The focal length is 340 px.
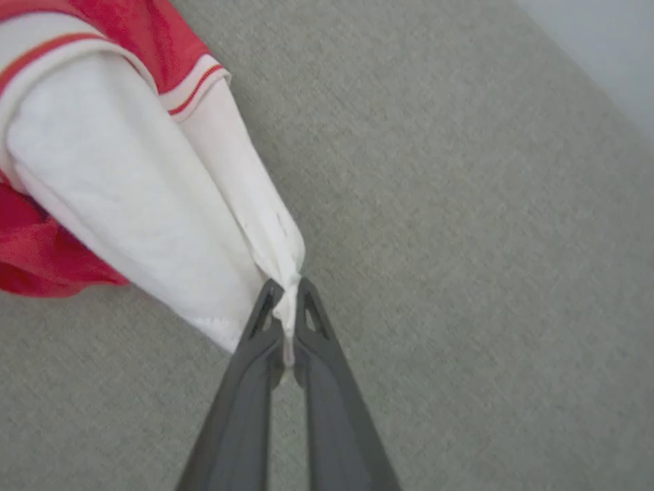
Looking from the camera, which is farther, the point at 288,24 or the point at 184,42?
the point at 288,24

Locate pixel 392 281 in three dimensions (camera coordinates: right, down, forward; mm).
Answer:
(31, 18, 168)

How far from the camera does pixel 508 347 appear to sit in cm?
17.8

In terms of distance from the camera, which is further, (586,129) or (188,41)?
(586,129)

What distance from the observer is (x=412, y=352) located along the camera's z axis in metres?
0.165

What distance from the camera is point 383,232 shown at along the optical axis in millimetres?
170

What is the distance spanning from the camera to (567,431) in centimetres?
18.2

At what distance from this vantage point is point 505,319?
0.180 m

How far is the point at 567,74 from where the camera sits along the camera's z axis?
0.229 m

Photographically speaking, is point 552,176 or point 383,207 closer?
point 383,207

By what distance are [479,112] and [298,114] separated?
106mm

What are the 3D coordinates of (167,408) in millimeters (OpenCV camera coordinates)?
(-71, 73, 141)

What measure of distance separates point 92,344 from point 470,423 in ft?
0.591

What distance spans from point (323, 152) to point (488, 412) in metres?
0.151

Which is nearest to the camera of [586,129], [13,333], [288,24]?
[13,333]

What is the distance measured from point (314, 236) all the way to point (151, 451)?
121 millimetres

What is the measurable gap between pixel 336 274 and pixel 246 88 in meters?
0.103

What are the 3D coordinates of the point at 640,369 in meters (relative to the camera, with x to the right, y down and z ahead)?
(0.177, 0.070, 0.201)

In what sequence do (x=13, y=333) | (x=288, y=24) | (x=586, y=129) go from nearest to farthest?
(x=13, y=333) → (x=288, y=24) → (x=586, y=129)

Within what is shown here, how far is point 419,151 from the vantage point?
0.603ft

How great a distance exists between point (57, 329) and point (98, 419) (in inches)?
1.72

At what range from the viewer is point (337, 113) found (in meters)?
0.175

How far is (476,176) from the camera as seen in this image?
0.191 metres
